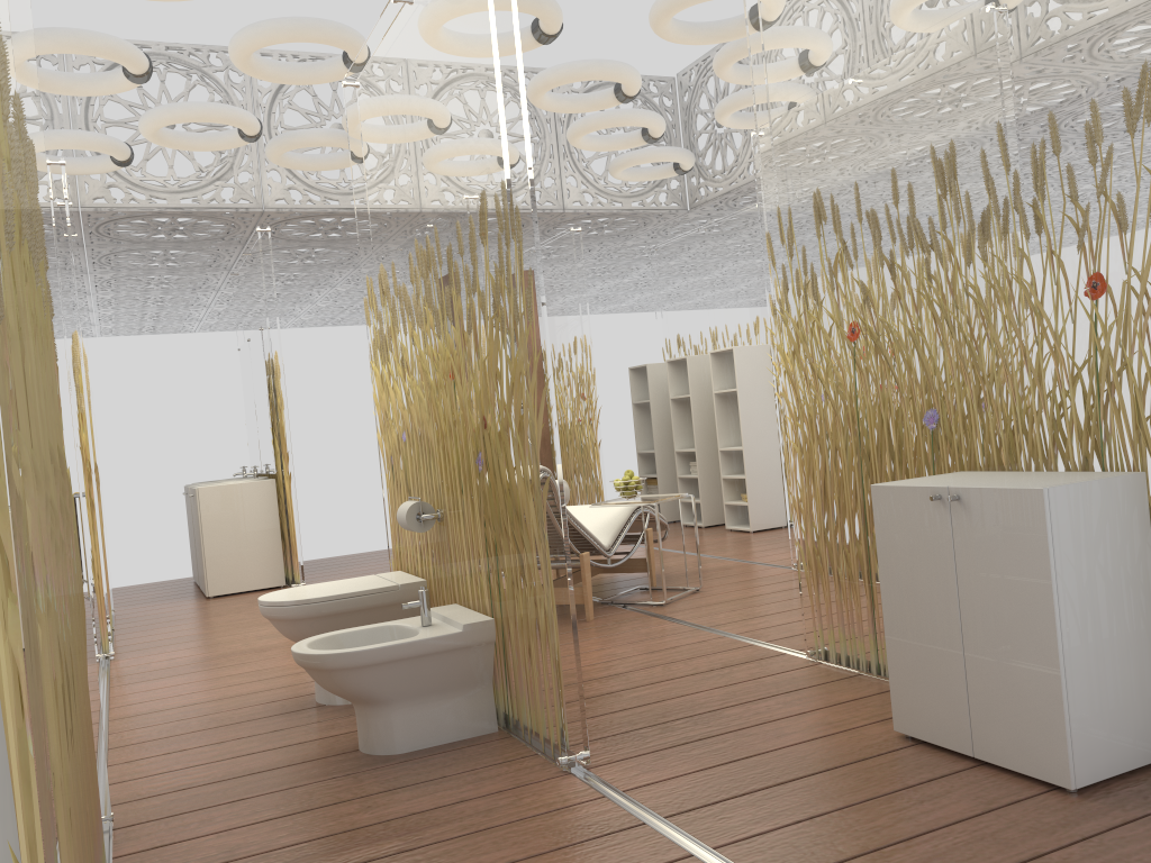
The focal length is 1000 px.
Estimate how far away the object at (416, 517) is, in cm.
372.6
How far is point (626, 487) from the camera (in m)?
5.369
